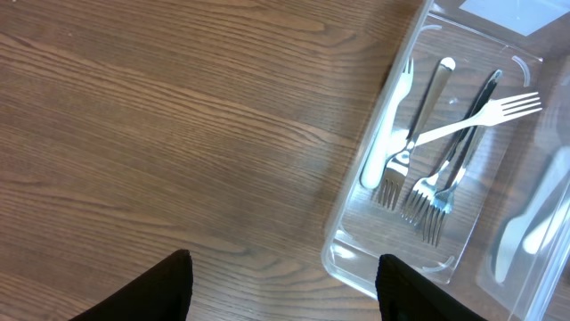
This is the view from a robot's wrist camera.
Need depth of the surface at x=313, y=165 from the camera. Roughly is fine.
approximately 344 millimetres
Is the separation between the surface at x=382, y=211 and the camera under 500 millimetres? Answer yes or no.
yes
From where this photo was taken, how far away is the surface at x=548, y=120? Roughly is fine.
approximately 337 millimetres
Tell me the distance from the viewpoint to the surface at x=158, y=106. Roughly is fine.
approximately 350 millimetres
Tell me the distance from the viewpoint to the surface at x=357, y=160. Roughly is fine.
approximately 343 millimetres
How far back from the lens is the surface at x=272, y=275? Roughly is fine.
approximately 344 millimetres
